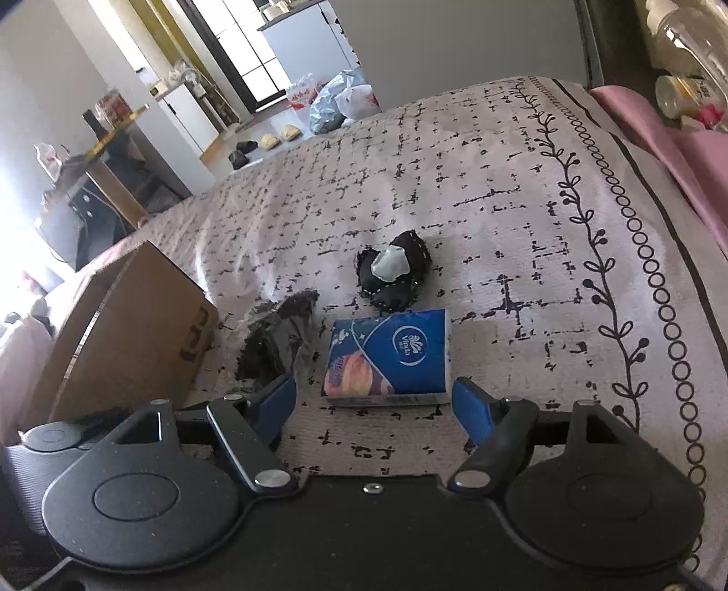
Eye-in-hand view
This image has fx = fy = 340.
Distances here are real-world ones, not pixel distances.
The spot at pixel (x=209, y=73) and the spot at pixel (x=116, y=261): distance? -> roughly 329 centimeters
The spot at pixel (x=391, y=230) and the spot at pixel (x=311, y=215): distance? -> roughly 11 centimeters
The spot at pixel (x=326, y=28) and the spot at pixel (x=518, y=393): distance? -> roughly 261 centimeters
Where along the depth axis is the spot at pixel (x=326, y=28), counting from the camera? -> roughly 181 centimeters
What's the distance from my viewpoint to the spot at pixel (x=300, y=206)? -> roughly 36 centimeters
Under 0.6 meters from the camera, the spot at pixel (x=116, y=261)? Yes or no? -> yes
